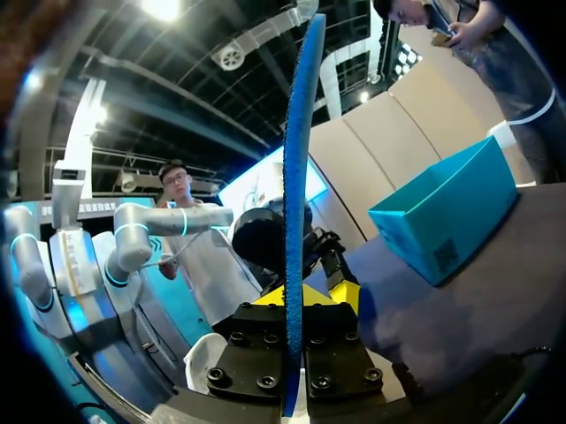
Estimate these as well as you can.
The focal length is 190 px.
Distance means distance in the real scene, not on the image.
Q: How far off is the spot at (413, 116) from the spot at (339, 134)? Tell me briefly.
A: Looks like 3.5 ft.
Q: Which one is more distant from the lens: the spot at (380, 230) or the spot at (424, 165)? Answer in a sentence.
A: It's the spot at (424, 165).
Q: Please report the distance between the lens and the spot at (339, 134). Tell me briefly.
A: About 6.5 ft from the camera.
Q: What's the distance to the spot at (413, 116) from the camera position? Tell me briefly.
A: Estimated at 5.8 ft.
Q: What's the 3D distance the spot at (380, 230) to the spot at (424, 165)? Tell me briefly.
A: Roughly 6.5 ft in a straight line.
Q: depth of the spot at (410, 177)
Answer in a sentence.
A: I'd estimate 6.2 ft.
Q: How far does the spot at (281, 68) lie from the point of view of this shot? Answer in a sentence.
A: Its depth is about 12.0 ft.
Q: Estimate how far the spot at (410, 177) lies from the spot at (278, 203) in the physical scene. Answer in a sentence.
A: It comes to 7.2 ft.
